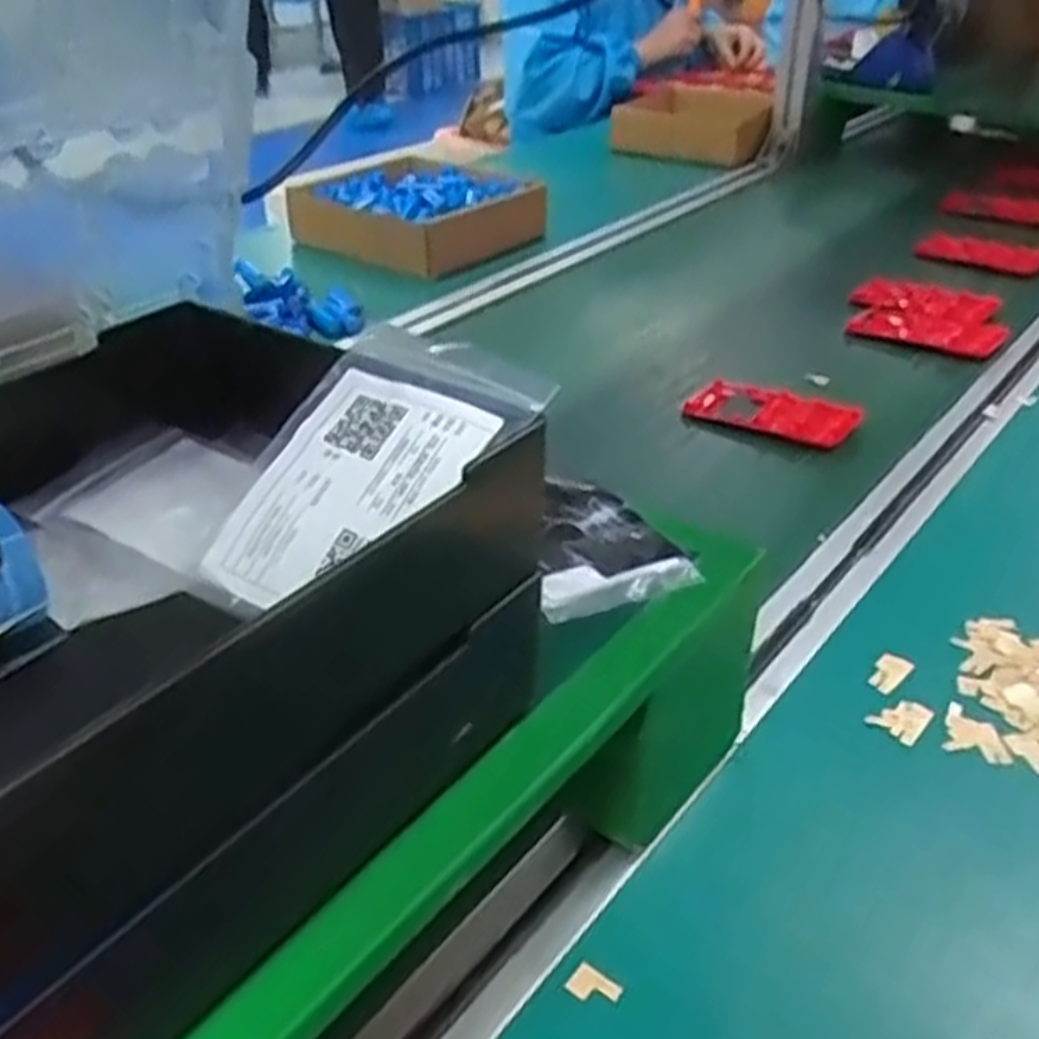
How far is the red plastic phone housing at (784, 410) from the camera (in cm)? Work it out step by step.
Opposite edges: (694, 393), (854, 432)
Real size ≈ 12.3 cm
Size in the image = √((854 - 694)² + (432 - 393)²) = 165 px
Focal length ≈ 1090 px
Depth = focal length × real size / size in the image = 1090 × 12.3 / 165 = 81.3 cm
